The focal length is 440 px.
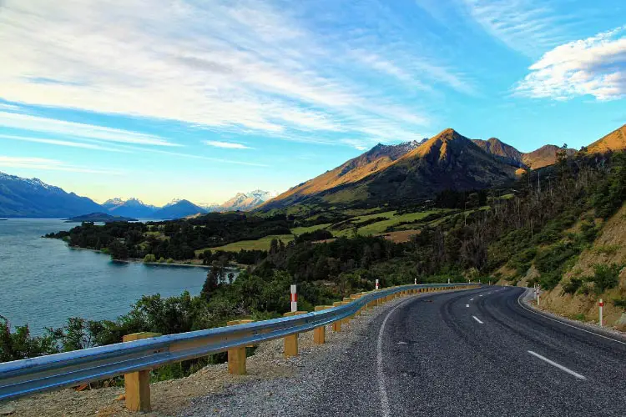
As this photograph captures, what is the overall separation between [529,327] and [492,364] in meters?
7.00

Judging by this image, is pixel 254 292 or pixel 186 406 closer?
pixel 186 406

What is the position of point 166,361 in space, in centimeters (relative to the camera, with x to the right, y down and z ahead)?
(-178, 186, 532)

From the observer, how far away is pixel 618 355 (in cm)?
919

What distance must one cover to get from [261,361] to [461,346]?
4.62 meters

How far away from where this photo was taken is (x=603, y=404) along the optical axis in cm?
560

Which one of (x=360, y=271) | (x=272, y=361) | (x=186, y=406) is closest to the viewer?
(x=186, y=406)

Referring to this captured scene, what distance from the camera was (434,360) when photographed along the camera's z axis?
8367 millimetres

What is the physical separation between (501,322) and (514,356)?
23.1 feet

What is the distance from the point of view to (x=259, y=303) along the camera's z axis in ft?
67.5

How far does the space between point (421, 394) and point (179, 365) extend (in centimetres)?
656

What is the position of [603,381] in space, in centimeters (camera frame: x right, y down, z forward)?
(452, 270, 682)

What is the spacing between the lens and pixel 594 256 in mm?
22484

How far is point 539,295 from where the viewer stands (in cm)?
3028

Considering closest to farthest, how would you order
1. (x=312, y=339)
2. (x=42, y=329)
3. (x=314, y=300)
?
(x=312, y=339) < (x=314, y=300) < (x=42, y=329)

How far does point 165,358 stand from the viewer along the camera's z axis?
5.35m

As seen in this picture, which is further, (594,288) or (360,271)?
(360,271)

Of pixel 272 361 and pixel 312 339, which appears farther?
pixel 312 339

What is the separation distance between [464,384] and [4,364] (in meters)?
5.85

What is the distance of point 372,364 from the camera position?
8.17 meters

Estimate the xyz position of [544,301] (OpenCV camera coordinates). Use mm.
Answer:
(13367, 5371, 25266)

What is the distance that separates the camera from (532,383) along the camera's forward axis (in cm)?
667

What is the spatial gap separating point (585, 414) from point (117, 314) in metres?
50.6
